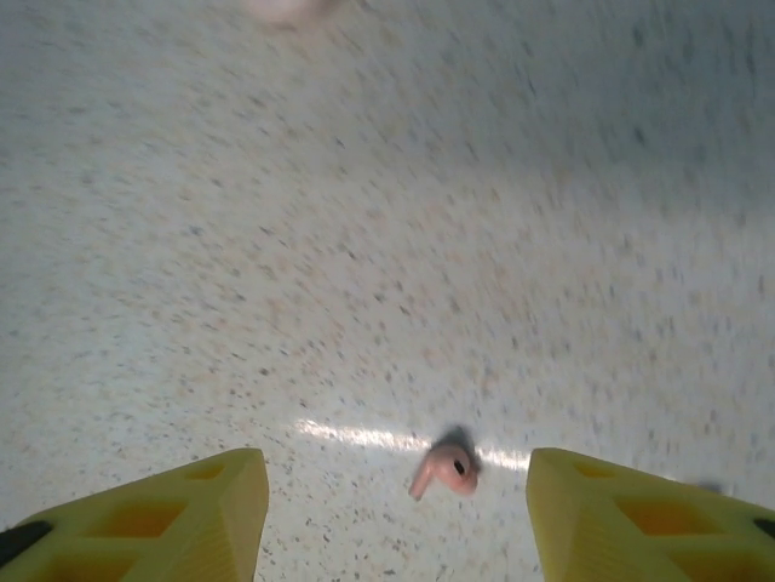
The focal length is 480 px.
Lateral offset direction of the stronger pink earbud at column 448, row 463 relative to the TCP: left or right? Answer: Right.
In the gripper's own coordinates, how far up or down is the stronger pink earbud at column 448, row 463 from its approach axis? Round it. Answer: Down: 7 cm.
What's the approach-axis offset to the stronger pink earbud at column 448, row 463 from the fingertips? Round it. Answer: 7 cm.
